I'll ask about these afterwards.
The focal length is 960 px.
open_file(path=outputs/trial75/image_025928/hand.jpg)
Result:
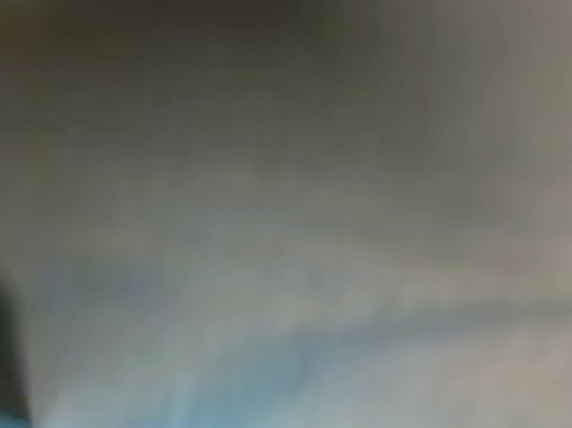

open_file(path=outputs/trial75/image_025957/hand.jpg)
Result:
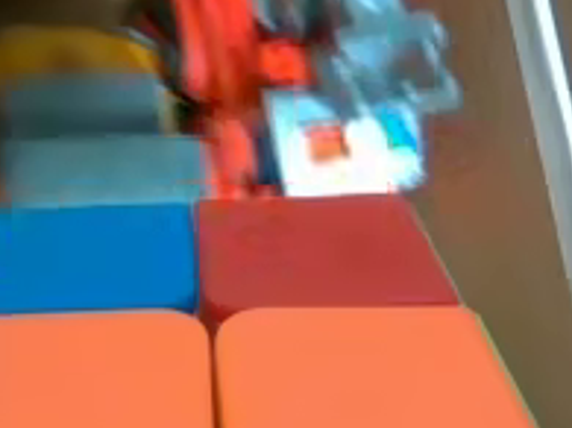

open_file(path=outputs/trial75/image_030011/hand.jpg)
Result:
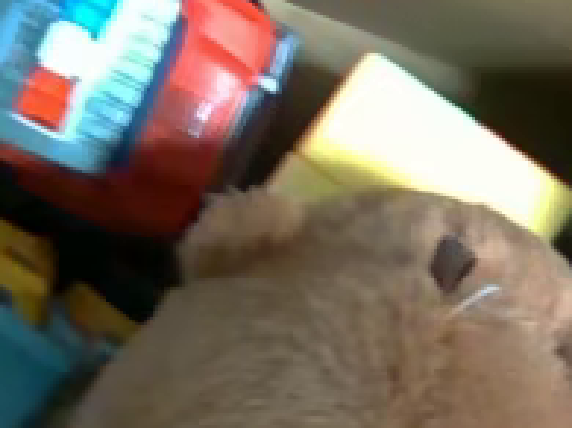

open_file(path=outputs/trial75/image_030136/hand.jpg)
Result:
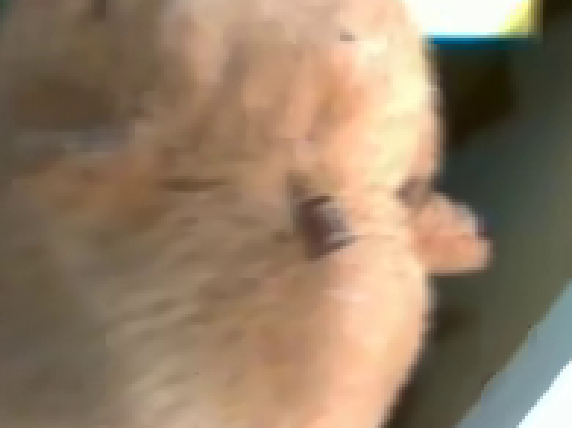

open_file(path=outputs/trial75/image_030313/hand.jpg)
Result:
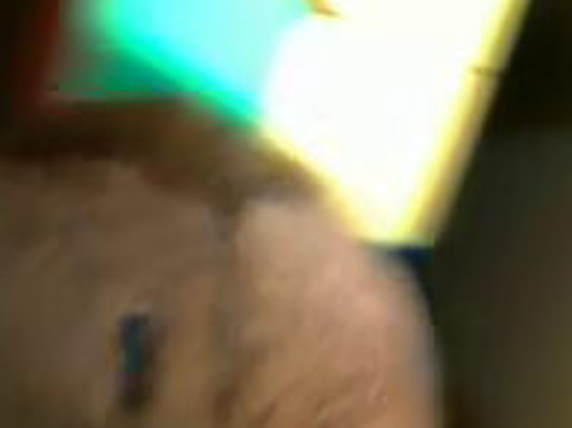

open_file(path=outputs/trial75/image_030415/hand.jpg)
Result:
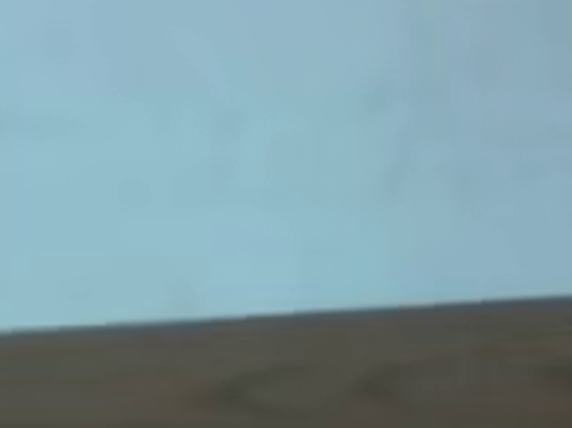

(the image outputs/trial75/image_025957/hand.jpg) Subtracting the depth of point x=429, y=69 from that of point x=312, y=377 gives -0.15 meters.
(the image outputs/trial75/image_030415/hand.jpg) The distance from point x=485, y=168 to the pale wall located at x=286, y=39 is 0.14 meters.
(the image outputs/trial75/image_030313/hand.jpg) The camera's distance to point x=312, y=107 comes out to 0.12 meters.
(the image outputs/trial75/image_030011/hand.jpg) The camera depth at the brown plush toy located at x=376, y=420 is 0.11 meters.
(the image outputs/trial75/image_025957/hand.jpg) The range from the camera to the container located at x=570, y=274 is 0.23 meters.
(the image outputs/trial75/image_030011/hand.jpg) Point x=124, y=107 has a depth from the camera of 0.18 meters.
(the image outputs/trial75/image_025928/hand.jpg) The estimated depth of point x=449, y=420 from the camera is 0.22 meters.
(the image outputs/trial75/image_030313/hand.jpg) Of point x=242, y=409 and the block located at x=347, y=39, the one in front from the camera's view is point x=242, y=409.
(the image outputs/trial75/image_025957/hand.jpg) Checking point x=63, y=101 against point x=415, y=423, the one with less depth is point x=415, y=423.
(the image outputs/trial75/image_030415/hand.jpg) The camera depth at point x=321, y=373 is 0.56 meters.
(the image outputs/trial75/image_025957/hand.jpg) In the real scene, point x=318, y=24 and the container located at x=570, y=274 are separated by 0.08 meters, point to point.
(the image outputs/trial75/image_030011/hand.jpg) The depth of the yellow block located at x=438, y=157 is 0.18 meters.
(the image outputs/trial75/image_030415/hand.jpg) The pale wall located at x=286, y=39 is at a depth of 0.57 meters.
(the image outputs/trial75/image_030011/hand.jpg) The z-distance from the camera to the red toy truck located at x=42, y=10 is 0.16 meters.
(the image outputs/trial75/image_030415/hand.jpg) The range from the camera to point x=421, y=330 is 0.60 meters.
